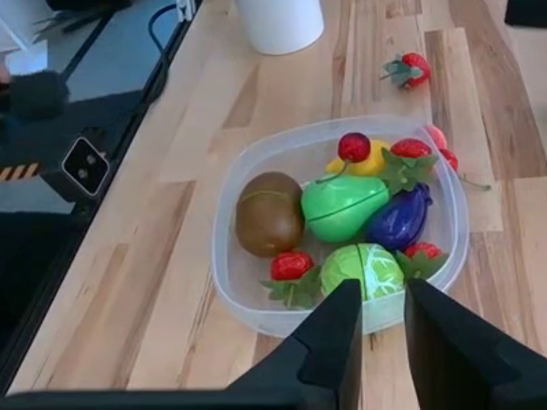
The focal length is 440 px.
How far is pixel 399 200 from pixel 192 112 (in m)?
0.30

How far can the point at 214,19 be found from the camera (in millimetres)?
639

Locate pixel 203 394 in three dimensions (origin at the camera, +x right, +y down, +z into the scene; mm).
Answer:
(-6, 15, 37)

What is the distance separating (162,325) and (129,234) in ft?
0.35

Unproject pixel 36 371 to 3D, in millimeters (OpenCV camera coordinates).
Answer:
(-172, 122, 353)

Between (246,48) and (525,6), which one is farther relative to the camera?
(246,48)

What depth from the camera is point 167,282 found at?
36.7cm

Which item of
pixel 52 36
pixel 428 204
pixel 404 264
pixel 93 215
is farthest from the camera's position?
pixel 52 36

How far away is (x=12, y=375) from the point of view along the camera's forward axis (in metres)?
0.36

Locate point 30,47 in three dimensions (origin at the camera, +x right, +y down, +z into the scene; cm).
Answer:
(-139.1, -91.6, 288.3)

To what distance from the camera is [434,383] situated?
0.254ft

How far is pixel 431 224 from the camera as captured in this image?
0.983 feet

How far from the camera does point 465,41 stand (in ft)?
1.49

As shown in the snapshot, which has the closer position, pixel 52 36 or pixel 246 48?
pixel 246 48

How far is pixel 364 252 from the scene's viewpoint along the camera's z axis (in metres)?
0.26

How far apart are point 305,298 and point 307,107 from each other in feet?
0.77

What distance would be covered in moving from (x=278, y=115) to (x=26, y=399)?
0.44 m

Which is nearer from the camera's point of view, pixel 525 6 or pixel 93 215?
pixel 525 6

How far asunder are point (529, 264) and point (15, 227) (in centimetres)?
48.6

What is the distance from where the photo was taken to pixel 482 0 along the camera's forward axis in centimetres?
49.5

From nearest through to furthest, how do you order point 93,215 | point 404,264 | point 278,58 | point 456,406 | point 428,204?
point 456,406
point 404,264
point 428,204
point 93,215
point 278,58

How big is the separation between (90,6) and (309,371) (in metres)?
3.39

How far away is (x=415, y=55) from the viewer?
16.45 inches
